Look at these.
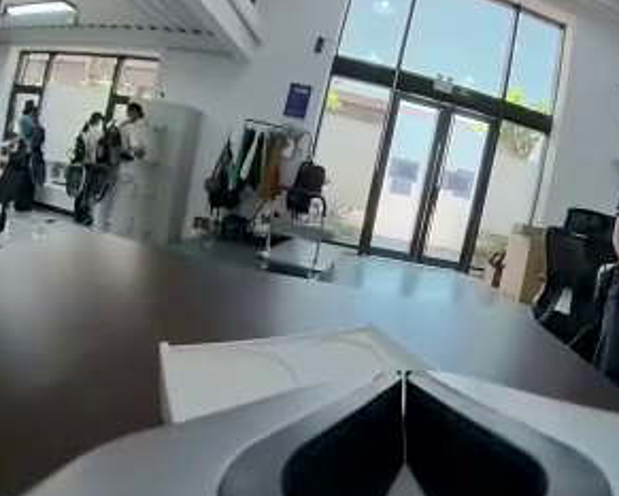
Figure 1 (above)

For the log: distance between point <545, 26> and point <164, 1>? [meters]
About 5.71 m
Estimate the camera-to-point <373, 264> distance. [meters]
About 4.37 m
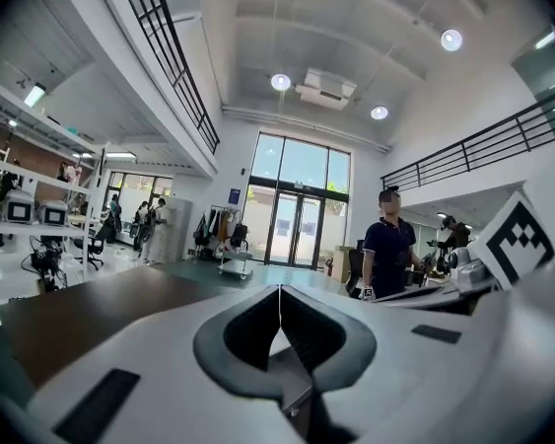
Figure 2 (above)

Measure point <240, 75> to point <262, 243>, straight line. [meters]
About 5.74 m
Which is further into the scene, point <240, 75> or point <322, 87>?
Point <240, 75>
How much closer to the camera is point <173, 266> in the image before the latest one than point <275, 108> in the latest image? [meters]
3.79 m
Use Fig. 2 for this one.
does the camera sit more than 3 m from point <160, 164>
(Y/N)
Y
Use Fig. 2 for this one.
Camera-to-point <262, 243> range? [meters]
About 4.82 m
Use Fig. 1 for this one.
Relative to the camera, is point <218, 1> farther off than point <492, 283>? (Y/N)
N
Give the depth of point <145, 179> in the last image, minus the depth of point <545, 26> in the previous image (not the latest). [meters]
0.59 m
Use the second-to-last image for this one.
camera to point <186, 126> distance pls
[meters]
About 4.06 m
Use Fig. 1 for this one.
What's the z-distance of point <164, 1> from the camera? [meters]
About 3.15 m
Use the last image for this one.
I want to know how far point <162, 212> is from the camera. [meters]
About 3.57 m
